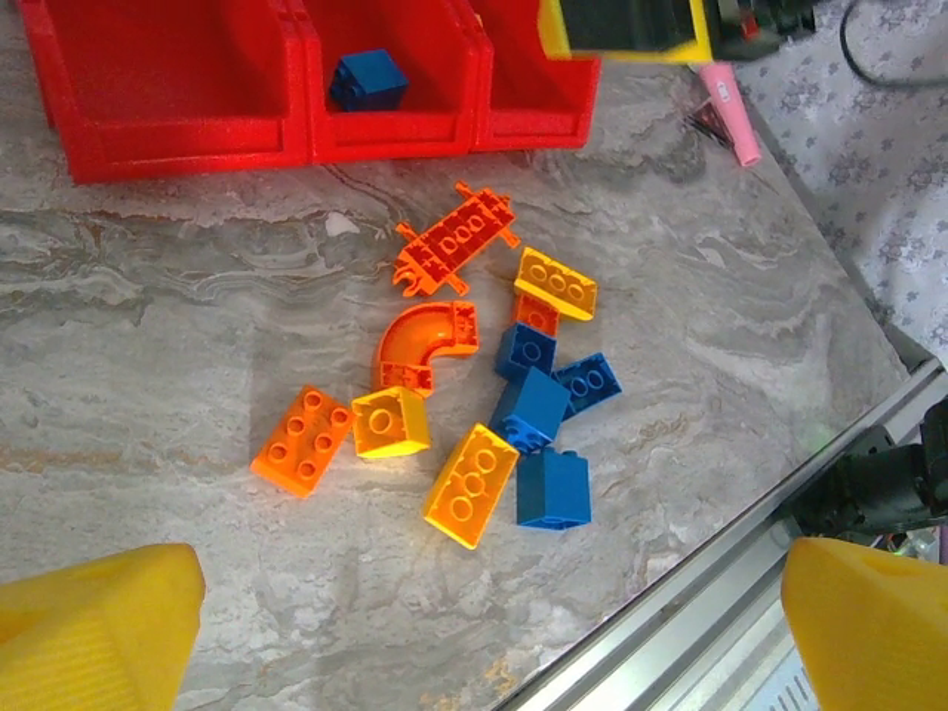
### The arm nudges the pink toy microphone directly toward the yellow brick located at x=548, y=280. In which image direction does the pink toy microphone move, right or left?
Left.

### For a narrow frame that holds only half the photo, left or right, which half should go in so the pink toy microphone is included?
Right.

### Suppose we store range-from-camera for the pink toy microphone and the yellow lego located at x=468, y=488. Which gets the maximum of the two ranges, the yellow lego located at x=468, y=488 or the pink toy microphone?
The pink toy microphone.

### If something moved straight from the lens to each object at the same pace, which trip, to the yellow brick located at x=548, y=280 or the pink toy microphone, would be slower?
The pink toy microphone.

